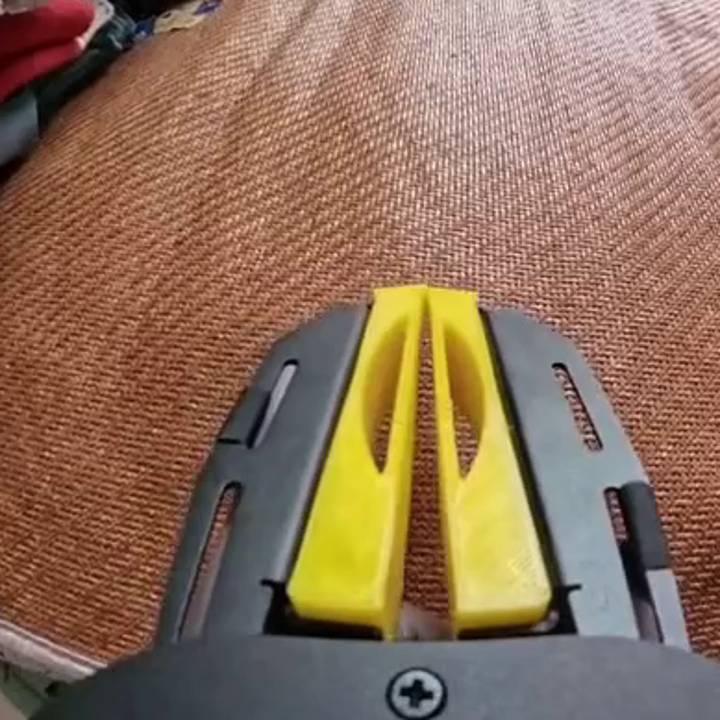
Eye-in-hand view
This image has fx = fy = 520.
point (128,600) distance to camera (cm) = 40.3
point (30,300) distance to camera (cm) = 53.2
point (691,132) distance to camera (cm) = 60.1
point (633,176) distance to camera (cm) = 56.7
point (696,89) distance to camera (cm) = 64.9
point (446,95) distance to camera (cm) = 66.8
